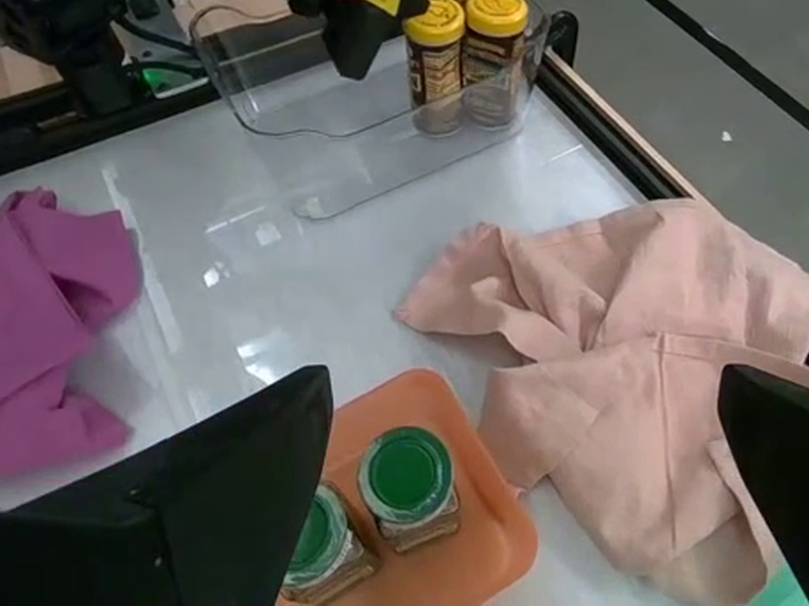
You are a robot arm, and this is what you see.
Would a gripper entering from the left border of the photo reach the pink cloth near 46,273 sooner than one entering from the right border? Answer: yes
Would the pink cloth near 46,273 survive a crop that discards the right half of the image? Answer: yes
